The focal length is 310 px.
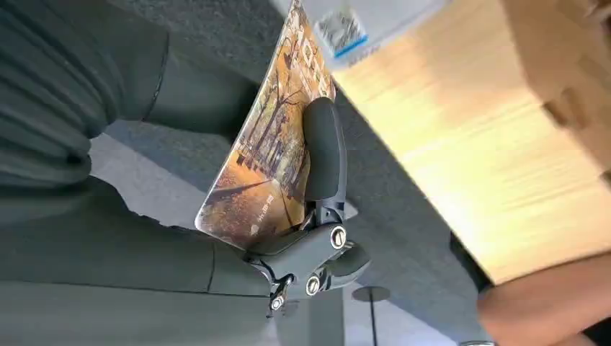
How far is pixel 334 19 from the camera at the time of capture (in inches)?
7.13

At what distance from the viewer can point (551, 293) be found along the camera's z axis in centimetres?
42.9

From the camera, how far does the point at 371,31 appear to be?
0.185 meters

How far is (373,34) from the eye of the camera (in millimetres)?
187

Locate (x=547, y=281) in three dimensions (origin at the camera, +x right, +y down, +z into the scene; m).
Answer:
(0.341, 0.150, 0.436)

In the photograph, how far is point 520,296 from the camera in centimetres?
45.4

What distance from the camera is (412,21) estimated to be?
0.588 ft

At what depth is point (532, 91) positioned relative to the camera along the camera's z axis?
0.777ft

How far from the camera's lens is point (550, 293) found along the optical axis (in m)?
0.430

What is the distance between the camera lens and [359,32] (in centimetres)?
18.6
